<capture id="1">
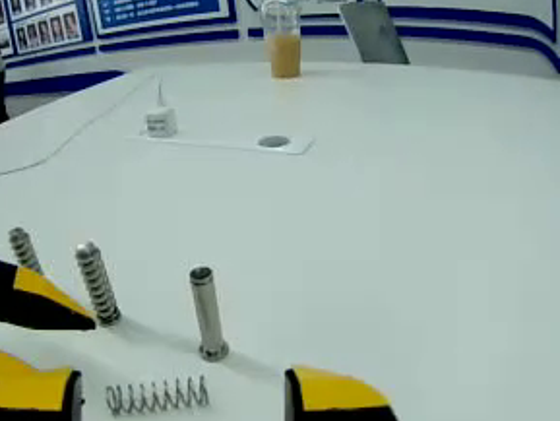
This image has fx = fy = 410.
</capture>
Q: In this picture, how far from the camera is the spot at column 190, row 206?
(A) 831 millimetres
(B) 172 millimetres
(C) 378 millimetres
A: C
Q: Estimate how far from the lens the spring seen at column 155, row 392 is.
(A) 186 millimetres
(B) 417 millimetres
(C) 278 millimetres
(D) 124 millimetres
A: A
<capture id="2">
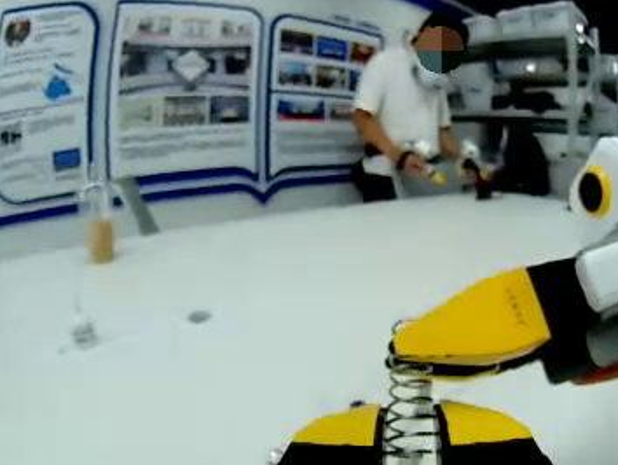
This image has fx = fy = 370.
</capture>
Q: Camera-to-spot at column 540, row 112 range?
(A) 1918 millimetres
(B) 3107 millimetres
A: A
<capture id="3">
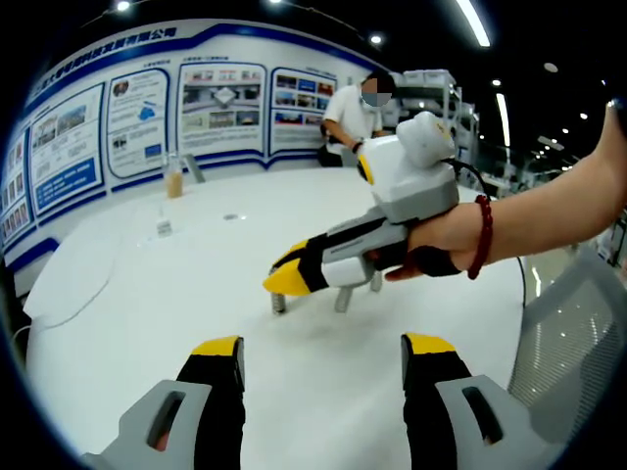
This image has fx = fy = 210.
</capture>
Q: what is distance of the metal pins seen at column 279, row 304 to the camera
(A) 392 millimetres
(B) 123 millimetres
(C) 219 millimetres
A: C
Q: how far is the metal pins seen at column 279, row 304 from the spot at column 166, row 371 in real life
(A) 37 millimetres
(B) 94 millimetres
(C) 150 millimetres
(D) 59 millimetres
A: C
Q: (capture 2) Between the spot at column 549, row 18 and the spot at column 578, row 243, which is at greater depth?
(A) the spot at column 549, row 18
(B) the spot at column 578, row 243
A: A
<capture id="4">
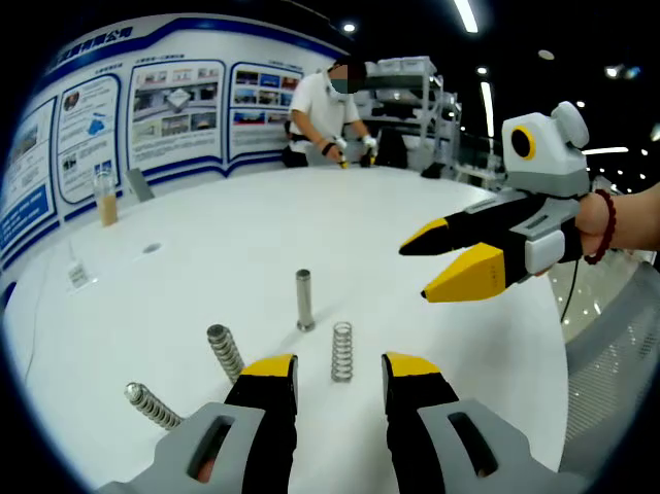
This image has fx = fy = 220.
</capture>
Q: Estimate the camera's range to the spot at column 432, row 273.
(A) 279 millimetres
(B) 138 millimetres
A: A
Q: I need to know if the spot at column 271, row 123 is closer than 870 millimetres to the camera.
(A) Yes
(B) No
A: B
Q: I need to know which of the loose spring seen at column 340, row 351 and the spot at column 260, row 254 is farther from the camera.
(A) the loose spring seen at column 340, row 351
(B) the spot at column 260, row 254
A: B
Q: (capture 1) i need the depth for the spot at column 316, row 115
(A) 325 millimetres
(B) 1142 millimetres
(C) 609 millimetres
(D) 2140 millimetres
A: C
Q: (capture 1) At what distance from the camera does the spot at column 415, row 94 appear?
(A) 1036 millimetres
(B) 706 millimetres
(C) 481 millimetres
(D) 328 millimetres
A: B
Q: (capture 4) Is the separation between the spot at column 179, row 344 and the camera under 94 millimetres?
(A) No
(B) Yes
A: A
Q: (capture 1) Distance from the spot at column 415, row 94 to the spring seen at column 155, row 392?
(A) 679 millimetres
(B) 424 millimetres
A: A
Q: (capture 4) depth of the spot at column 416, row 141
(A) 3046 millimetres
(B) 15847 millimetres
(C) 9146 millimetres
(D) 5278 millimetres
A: A
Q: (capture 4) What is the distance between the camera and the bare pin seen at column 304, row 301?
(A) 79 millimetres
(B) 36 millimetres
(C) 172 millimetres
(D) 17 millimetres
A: C
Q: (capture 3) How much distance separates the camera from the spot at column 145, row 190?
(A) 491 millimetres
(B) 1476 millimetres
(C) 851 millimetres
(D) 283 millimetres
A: B
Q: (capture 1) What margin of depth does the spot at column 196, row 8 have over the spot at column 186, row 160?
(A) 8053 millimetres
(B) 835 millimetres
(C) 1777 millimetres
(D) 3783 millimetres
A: C
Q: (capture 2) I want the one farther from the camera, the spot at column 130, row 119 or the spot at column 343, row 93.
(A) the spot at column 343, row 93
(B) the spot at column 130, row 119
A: A
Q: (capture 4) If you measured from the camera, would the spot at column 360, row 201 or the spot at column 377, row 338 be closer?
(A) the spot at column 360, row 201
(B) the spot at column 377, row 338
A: B
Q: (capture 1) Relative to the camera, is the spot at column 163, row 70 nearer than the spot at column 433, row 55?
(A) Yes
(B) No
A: A
